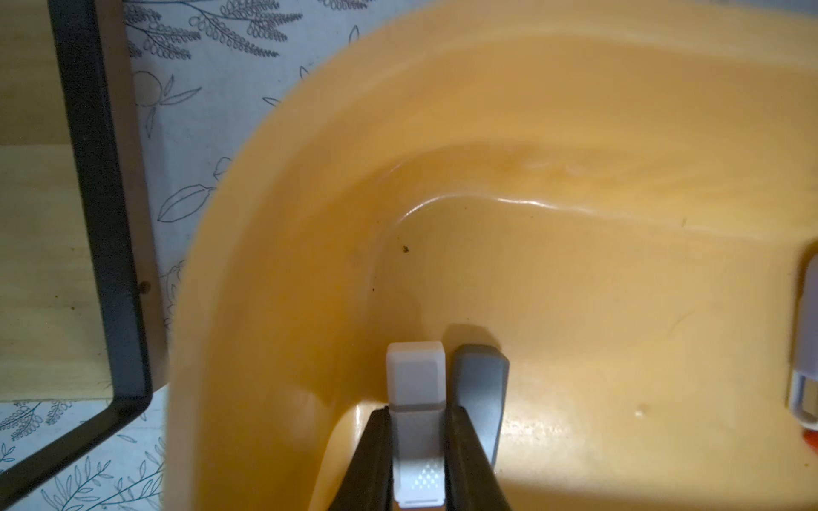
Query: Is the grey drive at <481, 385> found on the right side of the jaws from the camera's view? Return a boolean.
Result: True
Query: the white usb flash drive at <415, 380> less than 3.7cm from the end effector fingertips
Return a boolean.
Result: True
